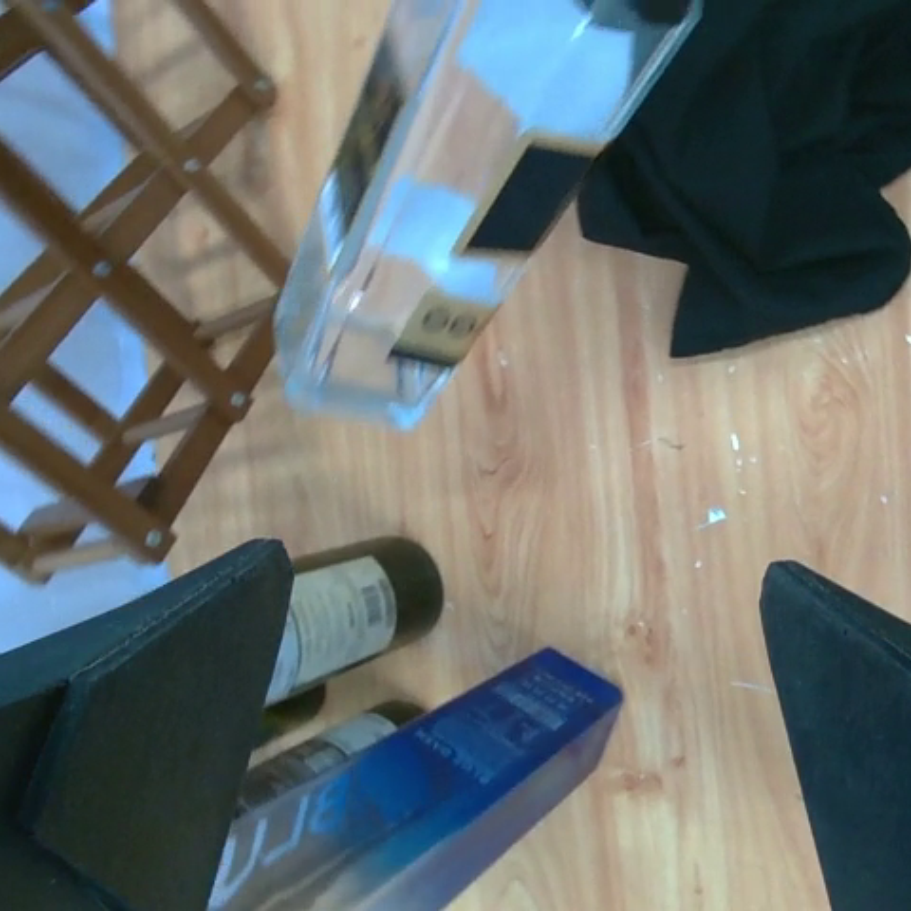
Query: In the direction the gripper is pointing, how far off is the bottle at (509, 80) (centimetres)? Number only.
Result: 13.7
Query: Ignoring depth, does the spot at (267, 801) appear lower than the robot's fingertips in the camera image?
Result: yes
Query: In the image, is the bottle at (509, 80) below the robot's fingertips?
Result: no
